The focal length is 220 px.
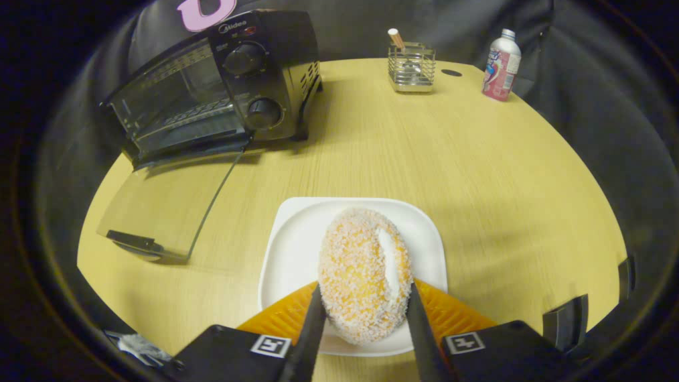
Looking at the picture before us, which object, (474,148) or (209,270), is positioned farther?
(474,148)

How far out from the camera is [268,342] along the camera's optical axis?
6.4cm

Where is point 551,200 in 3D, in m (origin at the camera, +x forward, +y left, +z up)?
(0.170, -0.250, -0.009)

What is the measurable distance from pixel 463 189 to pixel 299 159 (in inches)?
7.49

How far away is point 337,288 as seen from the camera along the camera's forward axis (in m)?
0.11

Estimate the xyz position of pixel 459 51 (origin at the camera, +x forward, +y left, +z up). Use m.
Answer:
(0.470, -0.347, 0.509)

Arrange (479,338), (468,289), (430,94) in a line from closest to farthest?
(479,338)
(468,289)
(430,94)

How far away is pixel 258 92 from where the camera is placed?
196 mm

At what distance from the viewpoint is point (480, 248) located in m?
0.16

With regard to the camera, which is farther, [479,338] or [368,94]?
[368,94]

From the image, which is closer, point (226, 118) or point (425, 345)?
point (425, 345)

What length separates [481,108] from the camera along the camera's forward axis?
30.8cm

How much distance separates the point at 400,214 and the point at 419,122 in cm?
18.3

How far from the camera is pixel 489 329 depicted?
56mm

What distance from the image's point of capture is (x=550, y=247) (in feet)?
0.45

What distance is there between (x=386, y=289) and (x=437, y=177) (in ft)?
0.52

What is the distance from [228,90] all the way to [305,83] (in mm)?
115

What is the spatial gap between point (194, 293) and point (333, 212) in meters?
0.17

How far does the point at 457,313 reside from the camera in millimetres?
83

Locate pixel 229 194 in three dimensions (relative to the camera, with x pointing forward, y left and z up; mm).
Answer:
(234, 129, -3)

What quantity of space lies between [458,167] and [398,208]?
0.10 meters

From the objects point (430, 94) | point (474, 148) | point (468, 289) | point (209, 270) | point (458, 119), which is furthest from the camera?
point (430, 94)

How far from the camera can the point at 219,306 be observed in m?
0.15
